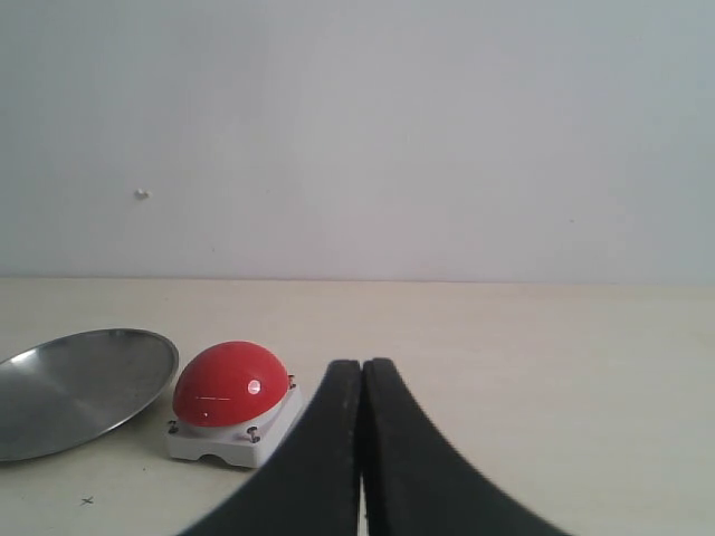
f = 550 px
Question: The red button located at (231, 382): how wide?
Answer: Approximately 87 millimeters.

